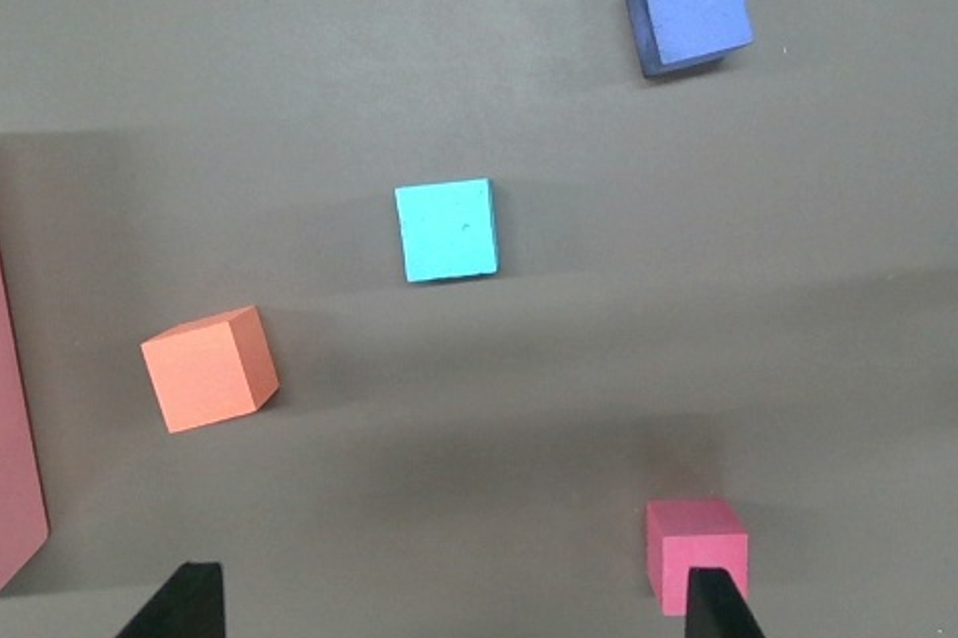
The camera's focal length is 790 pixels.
Prompt: As a shutter curtain closes across the frame starting from the right, which is hidden last, the orange block located at (211,369) or the free block located at (689,531)?
Response: The orange block

Prompt: Is the x-value of the orange block located at (211,369) larger than that of the free block located at (689,531) in the image?
Response: No

Prompt: Treating the picture as a map oriented with north at the top, which is further south: the free block located at (689,531) or the orange block located at (211,369)?
Response: The free block

